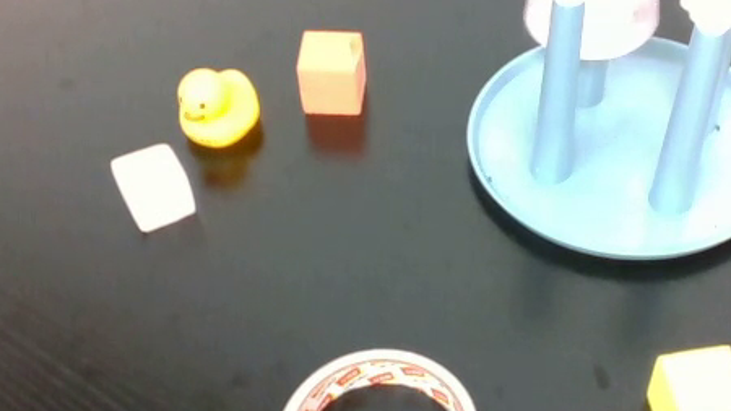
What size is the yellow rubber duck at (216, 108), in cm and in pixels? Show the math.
Real size ≈ 4.8 cm
Endpoints: (179, 108), (259, 108)
Apparent size = 259 − 179 = 80 px
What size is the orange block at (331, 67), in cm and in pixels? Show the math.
Real size ≈ 5.3 cm
Endpoints: (331, 31), (331, 114)
Apparent size = 114 − 31 = 83 px
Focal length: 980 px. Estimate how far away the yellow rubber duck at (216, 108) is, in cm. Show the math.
Depth = focal length × real size ÷ apparent size = 980 × 4.8 ÷ 80 = 58.8 cm
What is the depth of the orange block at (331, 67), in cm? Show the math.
Depth = focal length × real size ÷ apparent size = 980 × 5.3 ÷ 83 = 62.6 cm
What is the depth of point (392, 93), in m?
0.638
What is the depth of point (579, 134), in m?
0.589
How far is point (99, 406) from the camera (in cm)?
48.1
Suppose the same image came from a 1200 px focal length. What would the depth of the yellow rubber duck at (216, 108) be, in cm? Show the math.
Depth = focal length × real size ÷ apparent size = 1200 × 4.8 ÷ 80 = 72.0 cm
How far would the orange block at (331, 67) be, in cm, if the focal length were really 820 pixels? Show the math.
Depth = focal length × real size ÷ apparent size = 820 × 5.3 ÷ 83 = 52.4 cm
